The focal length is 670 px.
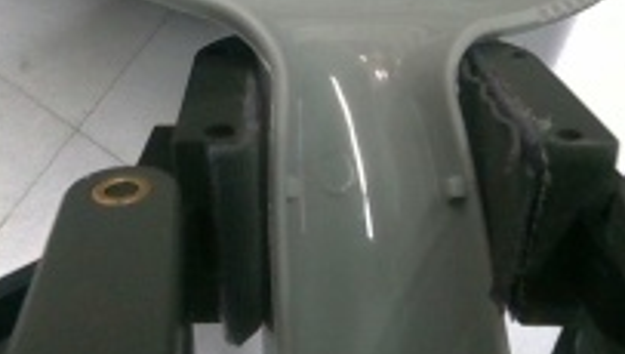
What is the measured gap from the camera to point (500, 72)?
0.325 ft

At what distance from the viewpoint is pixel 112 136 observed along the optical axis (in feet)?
0.402

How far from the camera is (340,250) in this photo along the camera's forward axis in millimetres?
91

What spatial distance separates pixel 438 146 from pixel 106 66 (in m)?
0.065

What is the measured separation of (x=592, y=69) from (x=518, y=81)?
0.253ft

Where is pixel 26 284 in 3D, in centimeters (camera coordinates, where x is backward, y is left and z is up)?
(-7.7, 3.3, -1.2)

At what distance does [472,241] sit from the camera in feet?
0.303

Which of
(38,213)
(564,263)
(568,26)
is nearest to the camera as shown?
(564,263)

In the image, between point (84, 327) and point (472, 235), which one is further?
point (472, 235)

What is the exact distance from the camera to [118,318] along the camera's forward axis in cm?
6.1

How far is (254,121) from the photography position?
0.291 ft

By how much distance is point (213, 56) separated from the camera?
10.5 cm

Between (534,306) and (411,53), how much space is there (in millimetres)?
42

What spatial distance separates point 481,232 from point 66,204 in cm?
5.4

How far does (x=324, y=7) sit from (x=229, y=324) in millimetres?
59

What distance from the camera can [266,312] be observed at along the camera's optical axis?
0.091 m

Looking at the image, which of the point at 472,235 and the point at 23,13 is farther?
the point at 23,13

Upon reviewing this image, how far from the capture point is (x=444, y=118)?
0.324 ft

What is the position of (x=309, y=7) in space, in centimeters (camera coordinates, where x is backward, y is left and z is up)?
(-11.8, 0.0, 3.0)

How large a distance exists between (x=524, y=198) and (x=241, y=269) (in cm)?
3.7

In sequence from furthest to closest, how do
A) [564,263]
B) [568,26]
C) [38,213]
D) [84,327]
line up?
[568,26] → [38,213] → [564,263] → [84,327]

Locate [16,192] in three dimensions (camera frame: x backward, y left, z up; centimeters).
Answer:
(-11.5, 5.1, -0.3)

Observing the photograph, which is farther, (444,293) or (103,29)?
(103,29)
